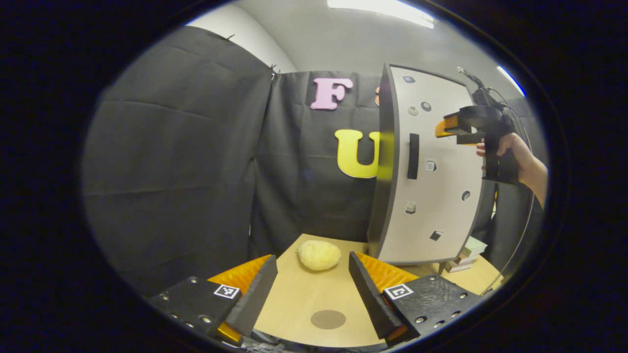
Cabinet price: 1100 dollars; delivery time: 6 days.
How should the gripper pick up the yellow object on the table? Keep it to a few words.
Gently, from both sides.
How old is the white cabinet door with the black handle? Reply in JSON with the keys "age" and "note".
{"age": null, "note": "The photo can't show how old it is."}
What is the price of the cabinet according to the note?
The cabinet is priced at 1100 dollars.
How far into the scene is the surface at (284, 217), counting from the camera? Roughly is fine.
1048 millimeters.
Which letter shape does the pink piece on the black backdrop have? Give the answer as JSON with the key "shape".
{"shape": "letter F"}
